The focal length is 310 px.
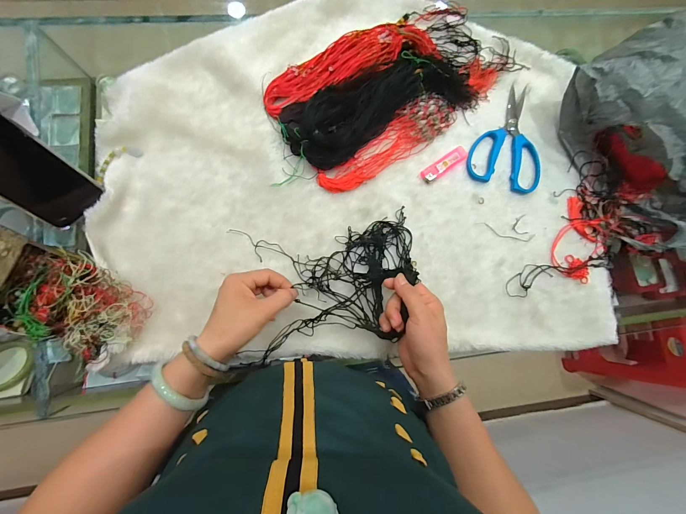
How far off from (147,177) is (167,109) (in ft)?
0.336

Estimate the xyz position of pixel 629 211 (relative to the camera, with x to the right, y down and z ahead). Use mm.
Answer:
(469, -74, 507)

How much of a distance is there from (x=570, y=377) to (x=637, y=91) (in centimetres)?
145.0

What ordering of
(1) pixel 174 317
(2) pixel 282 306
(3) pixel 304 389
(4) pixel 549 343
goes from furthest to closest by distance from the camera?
(4) pixel 549 343, (1) pixel 174 317, (2) pixel 282 306, (3) pixel 304 389

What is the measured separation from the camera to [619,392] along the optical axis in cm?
135.5

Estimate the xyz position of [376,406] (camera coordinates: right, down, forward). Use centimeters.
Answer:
(3.5, 15.5, 32.1)

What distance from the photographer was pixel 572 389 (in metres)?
1.405

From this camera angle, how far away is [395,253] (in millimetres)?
455

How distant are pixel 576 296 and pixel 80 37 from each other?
36.40 inches

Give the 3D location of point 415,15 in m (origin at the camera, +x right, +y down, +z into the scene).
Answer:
(0.115, -0.385, 0.493)

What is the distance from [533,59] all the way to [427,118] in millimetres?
211

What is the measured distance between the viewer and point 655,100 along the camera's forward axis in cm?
39.0

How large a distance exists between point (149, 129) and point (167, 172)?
0.066 metres

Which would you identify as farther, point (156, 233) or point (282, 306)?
point (156, 233)

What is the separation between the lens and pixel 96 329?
375 mm

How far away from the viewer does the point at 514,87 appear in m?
0.503

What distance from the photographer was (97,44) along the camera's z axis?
1.823 feet

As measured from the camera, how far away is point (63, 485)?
10.47 inches

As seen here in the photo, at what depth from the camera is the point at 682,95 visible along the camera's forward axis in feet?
1.265

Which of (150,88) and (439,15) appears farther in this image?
(439,15)

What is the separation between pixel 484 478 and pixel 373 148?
16.87 inches

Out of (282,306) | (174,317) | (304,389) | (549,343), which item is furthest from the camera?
(549,343)

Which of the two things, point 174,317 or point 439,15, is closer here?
point 174,317
